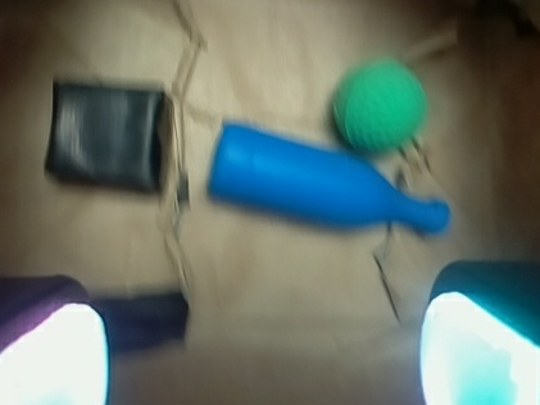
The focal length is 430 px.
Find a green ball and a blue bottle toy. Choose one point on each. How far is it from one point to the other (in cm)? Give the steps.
Green ball: pixel (379, 109), depth ≈ 19.2 cm
Blue bottle toy: pixel (264, 172), depth ≈ 18.9 cm
Offset in the image plane ≈ 5.9 cm
Depth offset = 19.2 - 18.9 = 0.3 cm
Distance = √(offset in the image plane² + depth offset²) = √(5.9² + 0.3²) = 5.9 cm
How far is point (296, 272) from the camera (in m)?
0.208
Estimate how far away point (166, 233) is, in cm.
20.5
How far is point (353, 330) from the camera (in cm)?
20.7
